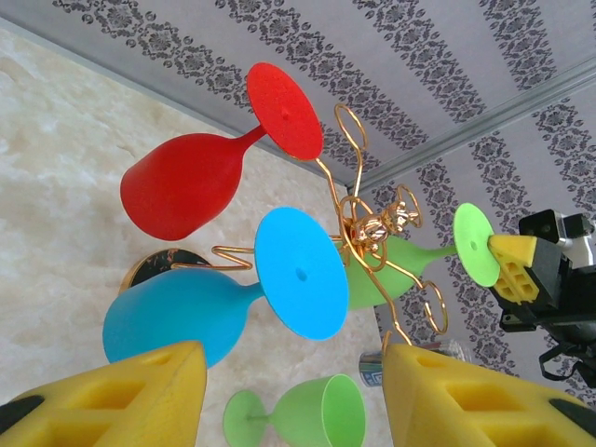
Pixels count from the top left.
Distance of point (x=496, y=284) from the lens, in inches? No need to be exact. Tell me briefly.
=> 14 inches or so.
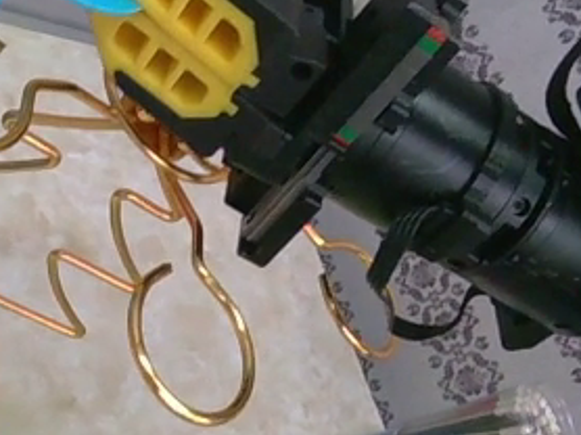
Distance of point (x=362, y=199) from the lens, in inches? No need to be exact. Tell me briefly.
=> 10 inches or so.
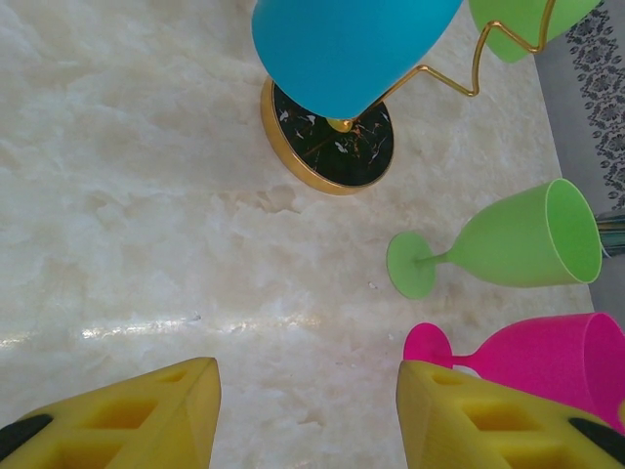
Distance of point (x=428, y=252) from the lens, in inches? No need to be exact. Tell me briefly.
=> 17 inches or so.
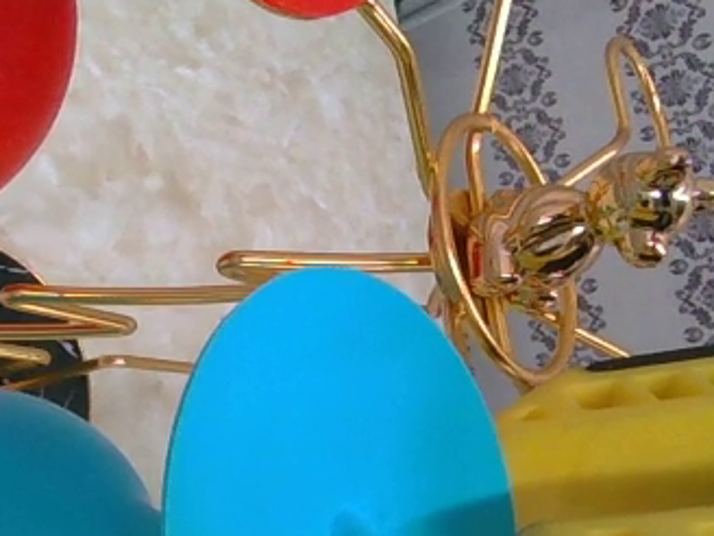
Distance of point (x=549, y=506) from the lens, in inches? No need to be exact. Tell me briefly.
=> 6 inches or so.
